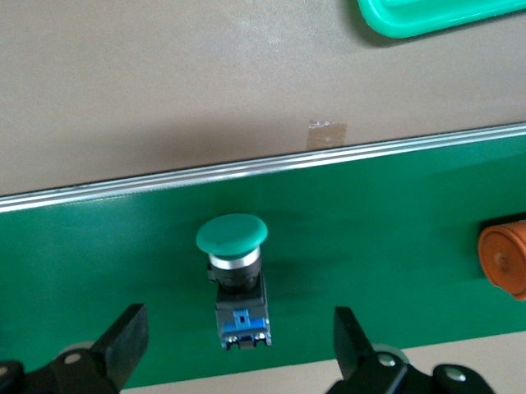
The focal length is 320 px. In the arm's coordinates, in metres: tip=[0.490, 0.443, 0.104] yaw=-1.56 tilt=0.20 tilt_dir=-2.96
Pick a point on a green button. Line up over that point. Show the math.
Green button: pixel (234, 234)
Where the gripper would land: (244, 309)
Offset right in the image ≈ -0.005 m
Offset up in the image ≈ 0.036 m
Image right, in the arm's axes = (cos(yaw), sin(yaw)) = (cos(-1.56), sin(-1.56)) = (0.011, -1.000)
Image up, in the arm's axes = (-sin(yaw), cos(yaw)) = (1.000, 0.011)
Move = offset right * image right + offset up * image up = -0.005 * (0.011, -1.000) + 0.036 * (1.000, 0.011) = (0.036, 0.005) m
Goal = tip + move = (0.490, 0.443) + (0.036, 0.005) = (0.526, 0.448) m
Length of the move = sqrt(0.036^2 + 0.005^2) = 0.036 m
Already lined up (within 0.02 m)? 0.036 >= 0.02, so no
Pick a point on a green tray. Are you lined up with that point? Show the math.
Green tray: pixel (395, 18)
Where the gripper would land: (244, 309)
Offset right in the image ≈ 0.101 m
Offset up in the image ≈ 0.154 m
Image right, in the arm's axes = (cos(yaw), sin(yaw)) = (cos(-1.56), sin(-1.56)) = (0.011, -1.000)
Image up, in the arm's axes = (-sin(yaw), cos(yaw)) = (1.000, 0.011)
Move = offset right * image right + offset up * image up = 0.101 * (0.011, -1.000) + 0.154 * (1.000, 0.011) = (0.155, -0.099) m
Goal = tip + move = (0.490, 0.443) + (0.155, -0.099) = (0.645, 0.344) m
Length of the move = sqrt(0.155^2 + (-0.099)^2) = 0.184 m
Lined up (within 0.02 m)? 0.184 >= 0.02, so no
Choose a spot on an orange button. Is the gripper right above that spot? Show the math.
Orange button: pixel (501, 242)
Where the gripper would land: (244, 309)
Offset right in the image ≈ 0.151 m
Offset up in the image ≈ 0.023 m
Image right, in the arm's axes = (cos(yaw), sin(yaw)) = (cos(-1.56), sin(-1.56)) = (0.011, -1.000)
Image up, in the arm's axes = (-sin(yaw), cos(yaw)) = (1.000, 0.011)
Move = offset right * image right + offset up * image up = 0.151 * (0.011, -1.000) + 0.023 * (1.000, 0.011) = (0.025, -0.151) m
Goal = tip + move = (0.490, 0.443) + (0.025, -0.151) = (0.515, 0.292) m
Length of the move = sqrt(0.025^2 + (-0.151)^2) = 0.153 m
Lined up (within 0.02 m)? 0.153 >= 0.02, so no
